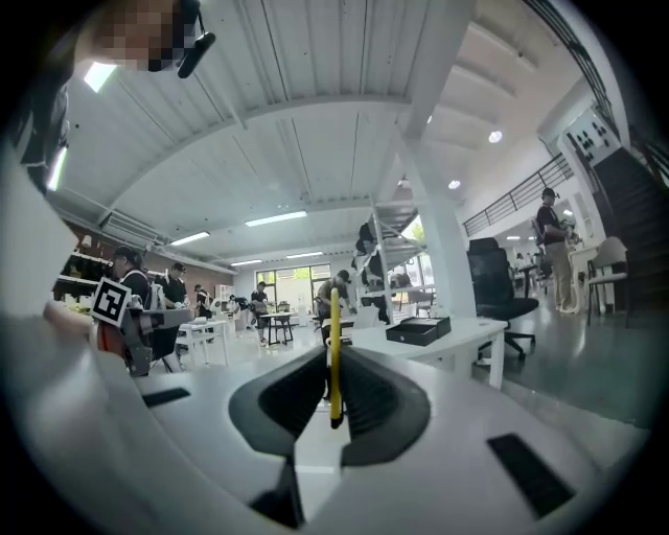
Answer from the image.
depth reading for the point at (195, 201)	2.21 m.
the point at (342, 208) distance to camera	3.00 m.
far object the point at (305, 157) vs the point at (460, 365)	The point at (305, 157).
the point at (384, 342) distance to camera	0.78 m.
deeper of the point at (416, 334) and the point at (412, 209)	The point at (412, 209).
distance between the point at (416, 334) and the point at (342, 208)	2.80 m.
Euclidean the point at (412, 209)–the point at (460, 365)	1.62 m.
